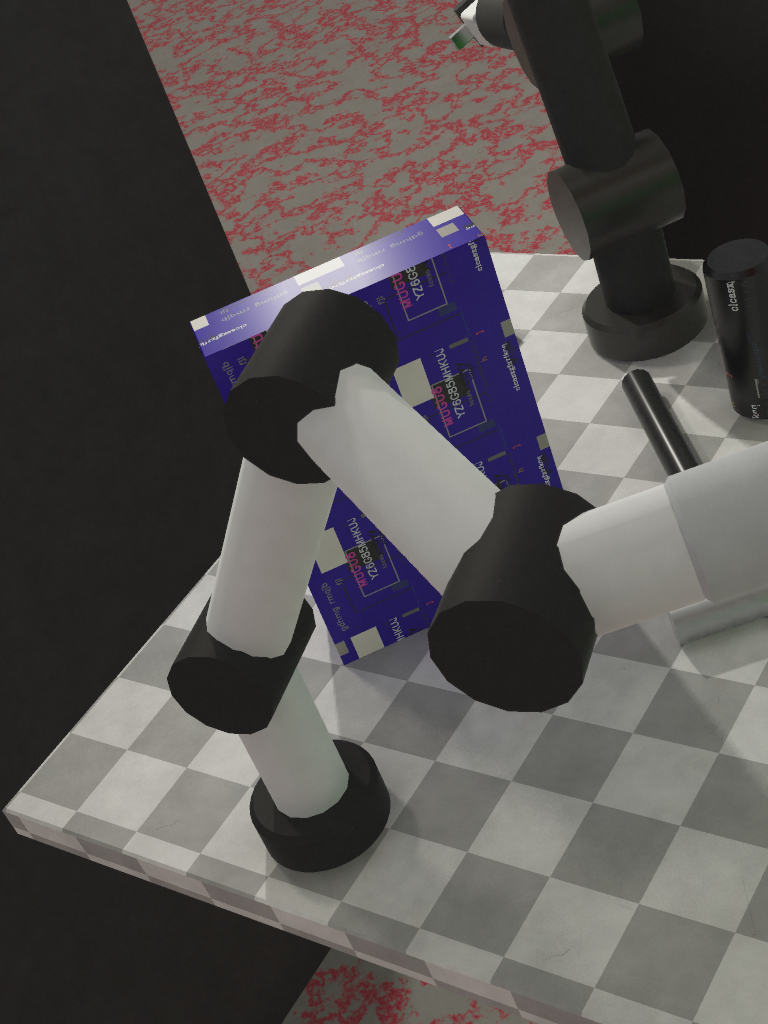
What is the distance between the camera and the spot at pixel (433, 430) in centimetres? Digits only.
72.0
For my depth test, please say which of the spot at pixel (149, 43) and the spot at pixel (757, 252) is the farther object.
spot at pixel (149, 43)
Which lies at the greater depth: the spot at pixel (347, 554) or the spot at pixel (126, 269)?
spot at pixel (126, 269)
Find the real distance, not the image one, between the spot at pixel (21, 873) and the spot at pixel (149, 43). I need it in centimetres. Digits only.
406.2
Tell me which of the spot at pixel (21, 873) and the spot at pixel (169, 868) is more distant from the lens.
spot at pixel (21, 873)
how far away is the spot at pixel (126, 269) from the spot at pixel (433, 430)
I need it in centimetres. Digits only.
98.5
